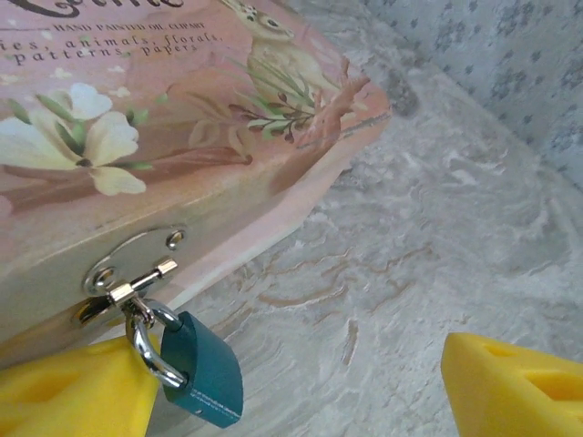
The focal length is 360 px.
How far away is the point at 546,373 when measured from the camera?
6.9 centimetres

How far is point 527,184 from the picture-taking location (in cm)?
40.4

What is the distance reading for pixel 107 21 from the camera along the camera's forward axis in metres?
0.091

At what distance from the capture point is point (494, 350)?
79 millimetres

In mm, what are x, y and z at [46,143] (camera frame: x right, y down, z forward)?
(-44, -14, 64)

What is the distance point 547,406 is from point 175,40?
0.383 ft

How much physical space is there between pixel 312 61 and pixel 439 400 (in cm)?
16.8

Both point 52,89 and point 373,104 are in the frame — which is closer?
point 52,89

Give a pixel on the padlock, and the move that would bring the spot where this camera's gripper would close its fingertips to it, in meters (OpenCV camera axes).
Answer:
[208,373], offset (-0.021, 0.002, -0.010)

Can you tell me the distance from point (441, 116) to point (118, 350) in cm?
41.2

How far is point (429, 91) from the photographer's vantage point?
0.434 metres

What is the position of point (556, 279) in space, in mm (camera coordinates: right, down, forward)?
(229, 52, 304)

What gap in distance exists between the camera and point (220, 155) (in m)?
0.081

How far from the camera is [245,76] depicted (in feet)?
0.337

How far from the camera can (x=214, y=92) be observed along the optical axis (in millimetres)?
93

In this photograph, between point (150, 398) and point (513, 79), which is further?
point (513, 79)

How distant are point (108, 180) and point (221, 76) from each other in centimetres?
4.8

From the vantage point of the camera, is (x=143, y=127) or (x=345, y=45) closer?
(x=143, y=127)
